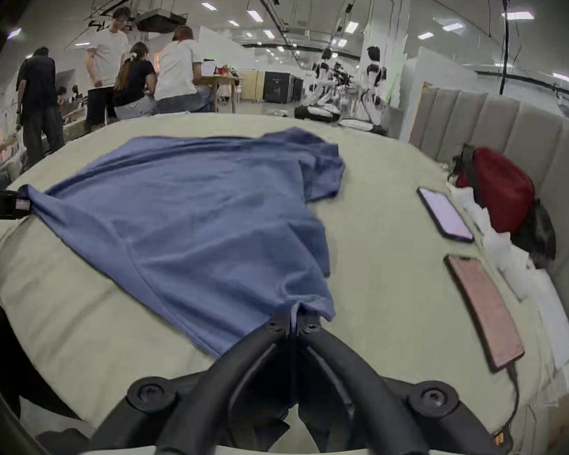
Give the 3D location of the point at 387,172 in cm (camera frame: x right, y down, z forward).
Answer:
(24.2, -12.9, 41.5)

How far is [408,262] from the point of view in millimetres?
195

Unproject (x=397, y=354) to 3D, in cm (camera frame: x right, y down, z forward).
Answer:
(8.5, 9.8, 11.6)

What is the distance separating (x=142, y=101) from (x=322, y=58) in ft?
9.924

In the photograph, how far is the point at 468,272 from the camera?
0.174 m

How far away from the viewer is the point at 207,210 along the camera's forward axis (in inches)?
8.31

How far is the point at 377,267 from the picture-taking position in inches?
7.36

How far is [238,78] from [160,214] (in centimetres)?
223.0

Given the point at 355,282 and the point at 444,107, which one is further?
the point at 444,107

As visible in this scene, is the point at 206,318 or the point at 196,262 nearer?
the point at 206,318

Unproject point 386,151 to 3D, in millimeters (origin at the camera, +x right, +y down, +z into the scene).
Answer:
(342, -260, 586)

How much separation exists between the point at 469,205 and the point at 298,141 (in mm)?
421

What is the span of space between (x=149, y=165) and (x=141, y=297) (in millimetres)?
307

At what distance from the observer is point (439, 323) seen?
133mm

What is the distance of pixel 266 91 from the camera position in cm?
637.2

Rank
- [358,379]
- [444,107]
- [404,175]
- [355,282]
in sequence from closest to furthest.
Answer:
[358,379] → [355,282] → [404,175] → [444,107]

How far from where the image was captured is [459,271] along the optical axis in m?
0.177

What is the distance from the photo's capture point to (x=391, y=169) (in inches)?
17.31

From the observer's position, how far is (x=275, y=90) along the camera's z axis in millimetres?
6314

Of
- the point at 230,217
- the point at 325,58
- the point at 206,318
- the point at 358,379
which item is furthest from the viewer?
the point at 325,58

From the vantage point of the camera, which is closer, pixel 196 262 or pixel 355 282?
pixel 196 262

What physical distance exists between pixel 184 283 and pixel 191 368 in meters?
0.063

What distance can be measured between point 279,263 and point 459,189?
18.57 inches
